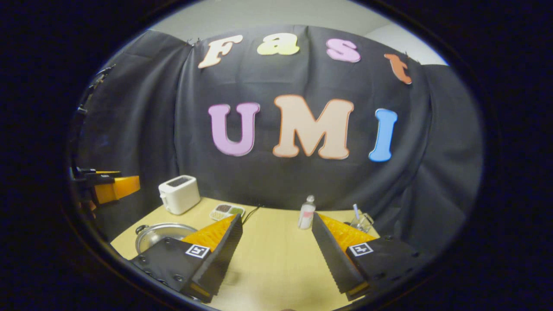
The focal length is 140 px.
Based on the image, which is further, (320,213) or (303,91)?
(320,213)

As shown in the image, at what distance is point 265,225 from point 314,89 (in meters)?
0.74

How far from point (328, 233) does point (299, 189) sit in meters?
0.62

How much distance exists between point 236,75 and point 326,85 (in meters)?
0.45

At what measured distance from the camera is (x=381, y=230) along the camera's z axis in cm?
69.2

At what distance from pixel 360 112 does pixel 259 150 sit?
0.54 metres

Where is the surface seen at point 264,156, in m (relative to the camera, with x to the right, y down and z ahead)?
(-0.062, -0.017, 0.668)

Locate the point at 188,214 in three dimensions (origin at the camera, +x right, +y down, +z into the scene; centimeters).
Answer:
(-44.1, 31.1, 54.1)

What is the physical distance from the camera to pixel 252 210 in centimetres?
69.7

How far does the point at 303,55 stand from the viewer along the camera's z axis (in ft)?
1.63

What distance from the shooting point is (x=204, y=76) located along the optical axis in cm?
58.5

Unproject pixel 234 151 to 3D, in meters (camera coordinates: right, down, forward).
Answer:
(-0.215, -0.043, 0.684)

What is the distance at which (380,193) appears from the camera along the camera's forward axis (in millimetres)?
644

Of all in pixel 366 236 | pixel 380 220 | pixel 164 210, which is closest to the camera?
pixel 366 236

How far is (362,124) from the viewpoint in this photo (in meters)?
0.56

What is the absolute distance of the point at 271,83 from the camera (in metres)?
0.56

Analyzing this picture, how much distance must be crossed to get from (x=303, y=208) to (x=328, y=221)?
18.54 inches

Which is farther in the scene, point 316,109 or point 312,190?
point 312,190

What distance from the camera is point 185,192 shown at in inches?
22.07

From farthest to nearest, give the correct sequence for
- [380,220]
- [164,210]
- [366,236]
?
[380,220] → [164,210] → [366,236]

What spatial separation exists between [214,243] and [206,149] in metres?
0.73

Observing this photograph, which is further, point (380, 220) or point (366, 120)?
point (380, 220)

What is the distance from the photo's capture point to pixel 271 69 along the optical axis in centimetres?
54.4
